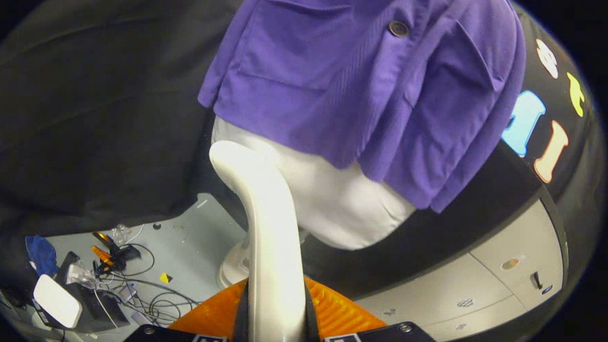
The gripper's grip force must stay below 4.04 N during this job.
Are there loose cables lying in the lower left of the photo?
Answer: Yes, there are.
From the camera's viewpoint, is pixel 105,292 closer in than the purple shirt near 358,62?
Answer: No
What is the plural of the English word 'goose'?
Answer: The plural of 'goose' is 'geese'.
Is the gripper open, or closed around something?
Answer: The gripper looks closed around a white curved object.
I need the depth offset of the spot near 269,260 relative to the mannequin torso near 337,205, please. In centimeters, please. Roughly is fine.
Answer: -17 cm
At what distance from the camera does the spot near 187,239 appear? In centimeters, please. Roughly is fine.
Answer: 109 cm
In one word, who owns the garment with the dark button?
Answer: Unknown
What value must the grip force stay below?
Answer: 4.04 N
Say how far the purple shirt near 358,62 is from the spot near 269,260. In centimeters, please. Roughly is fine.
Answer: 23 cm
